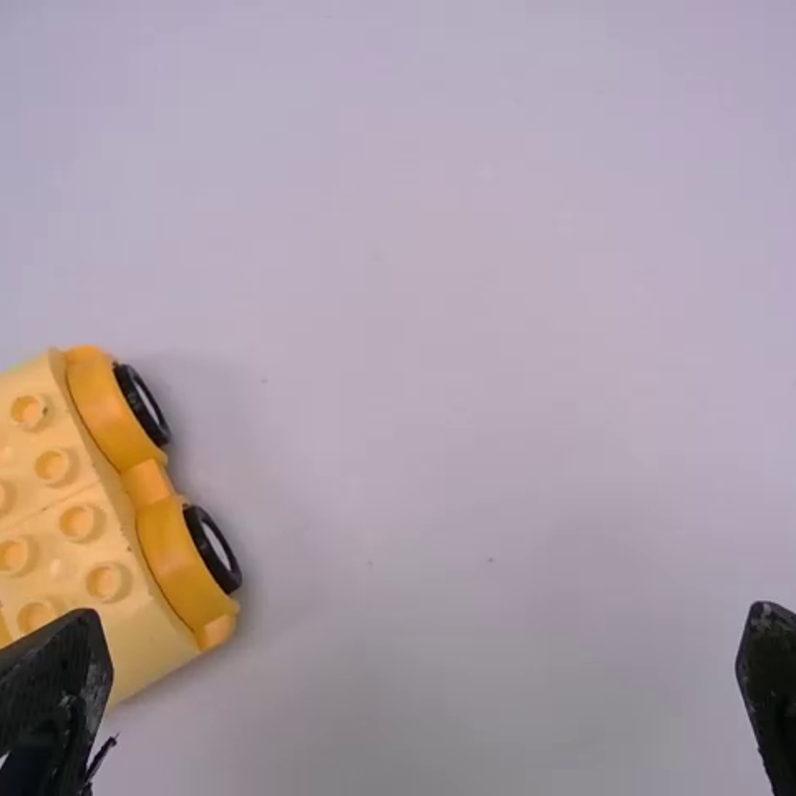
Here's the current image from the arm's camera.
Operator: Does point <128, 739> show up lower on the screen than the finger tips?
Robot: yes
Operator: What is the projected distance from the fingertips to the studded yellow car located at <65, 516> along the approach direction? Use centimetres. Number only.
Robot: 5.8
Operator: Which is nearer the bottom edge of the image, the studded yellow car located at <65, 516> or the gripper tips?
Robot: the gripper tips
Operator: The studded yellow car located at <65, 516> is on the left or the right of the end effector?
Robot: left
